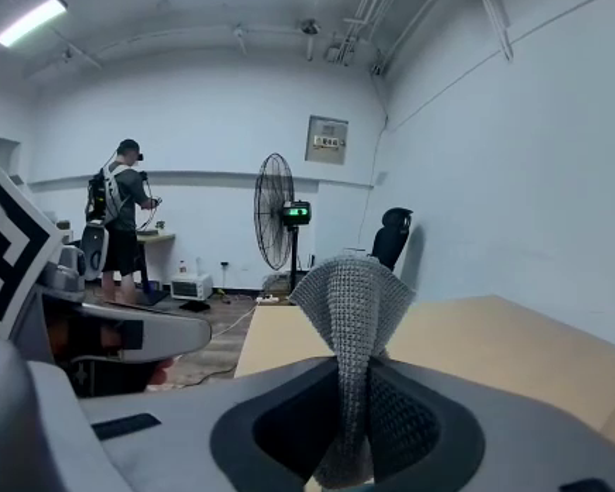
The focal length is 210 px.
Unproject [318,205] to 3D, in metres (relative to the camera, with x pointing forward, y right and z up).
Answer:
(2.483, 0.116, 0.478)

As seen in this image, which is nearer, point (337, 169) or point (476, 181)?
point (476, 181)

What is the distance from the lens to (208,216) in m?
2.54

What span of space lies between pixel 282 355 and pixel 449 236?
4.186 ft

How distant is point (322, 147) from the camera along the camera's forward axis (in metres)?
2.37

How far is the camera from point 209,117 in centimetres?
227.6

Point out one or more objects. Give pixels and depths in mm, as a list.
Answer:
- cloth (353, 322): 95 mm

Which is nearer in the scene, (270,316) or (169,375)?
(270,316)

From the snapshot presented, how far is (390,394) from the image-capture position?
69 millimetres

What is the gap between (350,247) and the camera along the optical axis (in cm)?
251.8

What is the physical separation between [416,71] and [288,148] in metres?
1.58

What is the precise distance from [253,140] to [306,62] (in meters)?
1.17

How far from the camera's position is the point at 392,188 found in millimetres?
2049

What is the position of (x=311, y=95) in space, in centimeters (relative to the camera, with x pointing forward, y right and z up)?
(225.5, -2.1, 177.4)

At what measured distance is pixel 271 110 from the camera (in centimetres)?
228.3

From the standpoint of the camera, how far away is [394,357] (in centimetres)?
38.7

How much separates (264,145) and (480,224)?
227.1 cm
